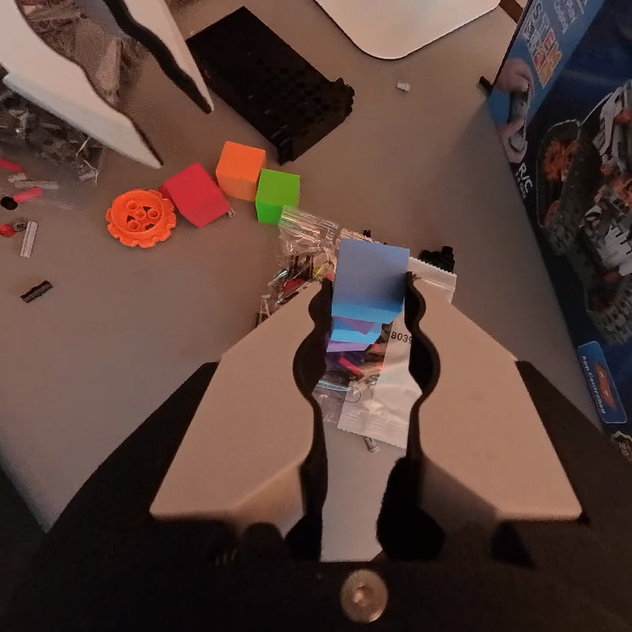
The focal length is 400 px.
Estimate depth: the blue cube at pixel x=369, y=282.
0.142 m
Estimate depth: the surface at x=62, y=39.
0.290 m
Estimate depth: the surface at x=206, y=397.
0.087 m
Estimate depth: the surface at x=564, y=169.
0.238 m
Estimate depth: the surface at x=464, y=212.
0.292 m
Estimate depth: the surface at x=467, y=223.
0.289 m
